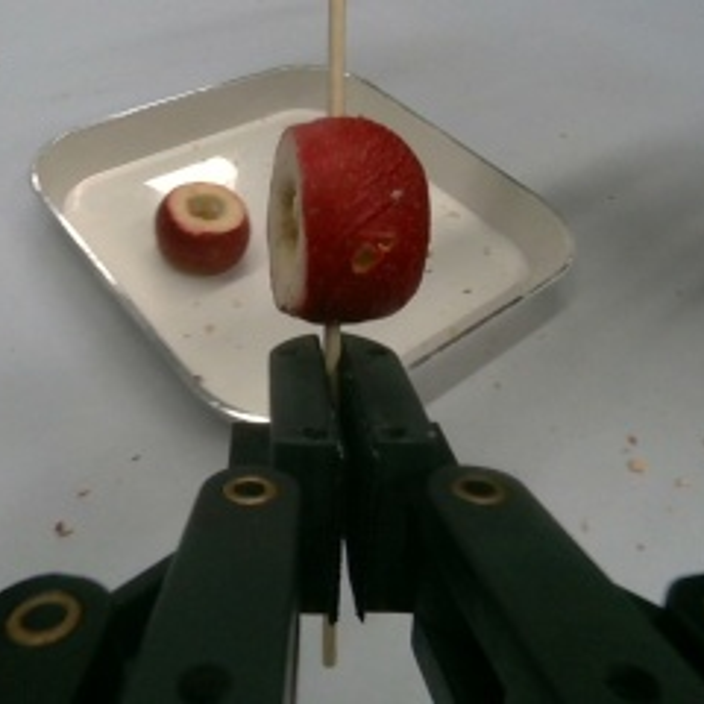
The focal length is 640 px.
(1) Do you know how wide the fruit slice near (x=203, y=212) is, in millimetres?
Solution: Roughly 29 mm.
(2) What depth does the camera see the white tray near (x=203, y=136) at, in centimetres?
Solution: Roughly 26.3 cm.
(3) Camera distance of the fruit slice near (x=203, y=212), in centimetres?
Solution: Roughly 21.3 cm.
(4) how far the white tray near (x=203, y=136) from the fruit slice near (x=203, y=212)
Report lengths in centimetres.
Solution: Roughly 6.6 cm.
